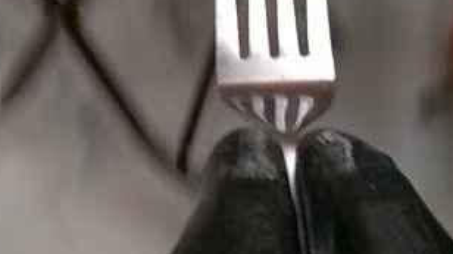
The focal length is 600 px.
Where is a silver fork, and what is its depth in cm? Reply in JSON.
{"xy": [280, 90], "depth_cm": 11.3}
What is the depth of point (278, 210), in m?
0.07
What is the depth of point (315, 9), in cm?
12.2
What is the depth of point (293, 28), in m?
0.12
